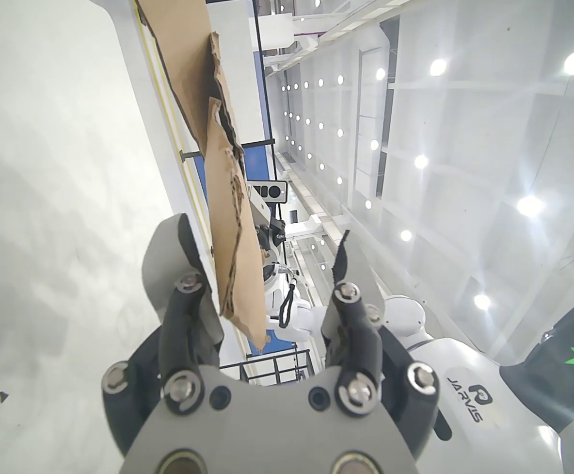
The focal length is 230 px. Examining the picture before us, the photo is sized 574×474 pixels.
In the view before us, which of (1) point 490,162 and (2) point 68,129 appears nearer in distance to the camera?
(2) point 68,129

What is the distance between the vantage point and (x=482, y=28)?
2954mm

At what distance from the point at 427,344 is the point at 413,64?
5.27 metres

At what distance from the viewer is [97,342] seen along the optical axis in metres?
0.25

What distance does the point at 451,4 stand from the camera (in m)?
3.20

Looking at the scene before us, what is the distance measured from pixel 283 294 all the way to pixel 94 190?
297 mm

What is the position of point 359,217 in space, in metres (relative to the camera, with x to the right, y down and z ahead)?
(1.954, -0.521, 6.340)

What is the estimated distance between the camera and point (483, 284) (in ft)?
12.34

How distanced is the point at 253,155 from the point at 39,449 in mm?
3089

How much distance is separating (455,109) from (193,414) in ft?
16.12

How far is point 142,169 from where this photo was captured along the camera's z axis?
44.3 centimetres

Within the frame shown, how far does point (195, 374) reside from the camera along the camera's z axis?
60mm

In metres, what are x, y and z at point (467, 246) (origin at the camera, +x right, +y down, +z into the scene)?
(2.990, 0.151, 3.902)

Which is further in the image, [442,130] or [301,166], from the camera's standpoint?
[301,166]

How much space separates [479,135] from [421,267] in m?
2.55

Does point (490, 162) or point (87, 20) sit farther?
point (490, 162)

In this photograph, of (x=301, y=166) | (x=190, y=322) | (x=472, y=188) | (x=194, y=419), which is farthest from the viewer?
(x=301, y=166)

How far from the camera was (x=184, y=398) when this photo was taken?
5.5cm

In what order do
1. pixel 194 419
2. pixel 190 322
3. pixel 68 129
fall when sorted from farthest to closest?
pixel 68 129 → pixel 190 322 → pixel 194 419

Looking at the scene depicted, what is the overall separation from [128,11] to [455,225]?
16.886 feet

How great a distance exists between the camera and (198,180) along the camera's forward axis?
10.086 ft

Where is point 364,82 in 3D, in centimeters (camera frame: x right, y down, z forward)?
(176.7, -351.2, 523.0)

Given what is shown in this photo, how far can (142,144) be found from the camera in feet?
1.49
